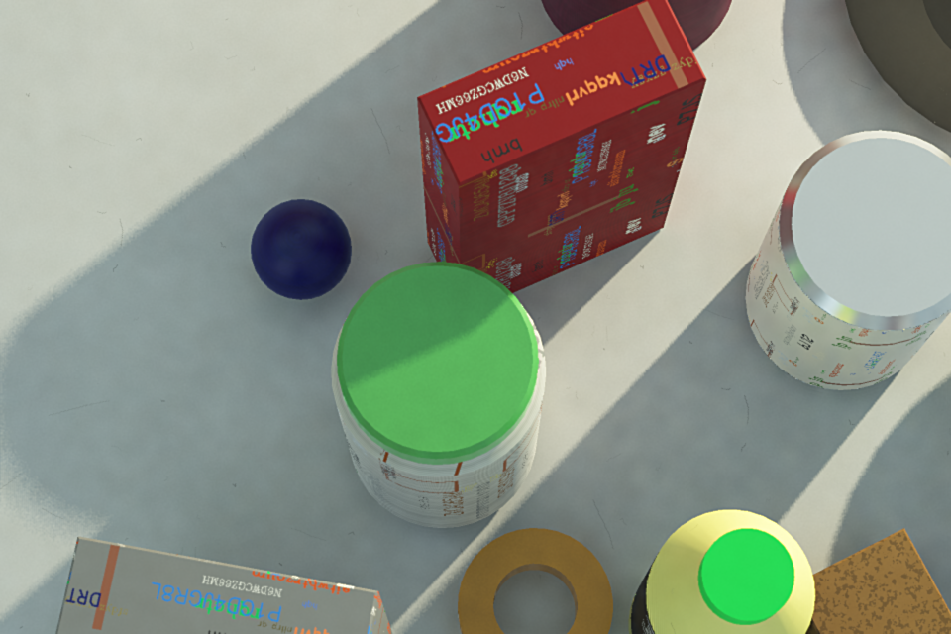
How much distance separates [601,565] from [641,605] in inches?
2.96

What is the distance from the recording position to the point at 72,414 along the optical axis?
0.899 meters

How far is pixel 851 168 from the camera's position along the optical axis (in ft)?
2.652

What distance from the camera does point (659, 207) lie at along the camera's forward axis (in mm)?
882

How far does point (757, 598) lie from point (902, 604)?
143mm

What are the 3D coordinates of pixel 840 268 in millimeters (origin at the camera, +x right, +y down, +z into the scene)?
(129, -17, 799)

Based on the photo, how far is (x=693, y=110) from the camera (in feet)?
2.540

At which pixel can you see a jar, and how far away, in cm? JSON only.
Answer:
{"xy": [440, 392], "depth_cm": 75.6}

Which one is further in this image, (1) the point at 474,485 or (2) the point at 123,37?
(2) the point at 123,37

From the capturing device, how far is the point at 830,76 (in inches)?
36.73

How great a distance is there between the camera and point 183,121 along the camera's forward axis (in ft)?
3.045

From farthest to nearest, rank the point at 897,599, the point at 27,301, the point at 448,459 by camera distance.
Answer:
the point at 27,301 > the point at 897,599 > the point at 448,459

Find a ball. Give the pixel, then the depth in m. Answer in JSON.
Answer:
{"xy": [301, 249], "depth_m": 0.874}

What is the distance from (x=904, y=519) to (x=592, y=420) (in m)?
0.128

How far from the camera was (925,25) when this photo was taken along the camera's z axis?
0.932 meters

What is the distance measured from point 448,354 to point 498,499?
4.61 inches

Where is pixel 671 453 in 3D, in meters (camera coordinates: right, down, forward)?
(0.077, 0.054, 0.895)

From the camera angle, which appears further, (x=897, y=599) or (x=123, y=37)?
(x=123, y=37)

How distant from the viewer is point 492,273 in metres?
0.866
